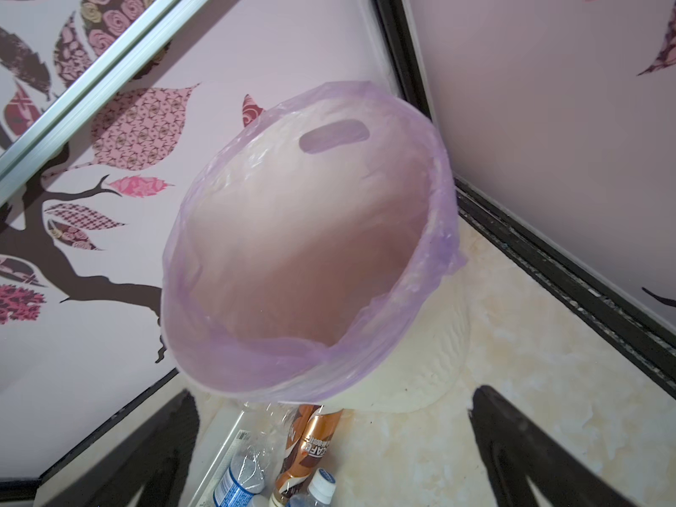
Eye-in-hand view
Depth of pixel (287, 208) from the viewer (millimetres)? Looks like 372 millimetres.
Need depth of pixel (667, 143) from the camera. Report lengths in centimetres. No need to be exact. It's about 22 centimetres away.
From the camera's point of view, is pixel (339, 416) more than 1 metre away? No
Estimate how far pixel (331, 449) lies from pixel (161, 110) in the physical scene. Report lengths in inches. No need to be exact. Approximately 20 inches.
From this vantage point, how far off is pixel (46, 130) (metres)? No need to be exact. 0.32 metres, roughly.
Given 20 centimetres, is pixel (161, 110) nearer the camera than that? No
